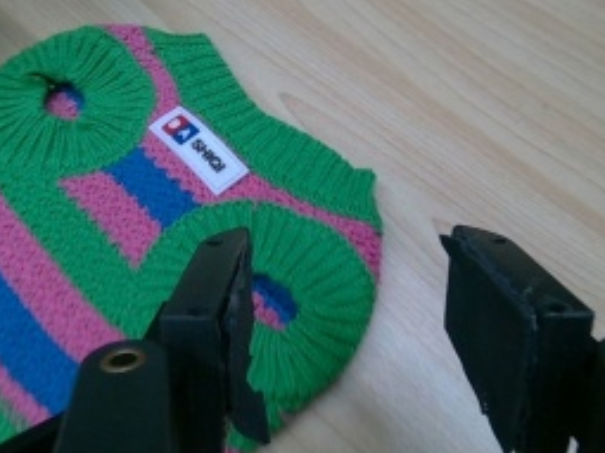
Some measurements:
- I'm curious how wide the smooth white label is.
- 0.014 m
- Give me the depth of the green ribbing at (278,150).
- 0.177 m
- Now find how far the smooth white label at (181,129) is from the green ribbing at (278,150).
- 0.035 m
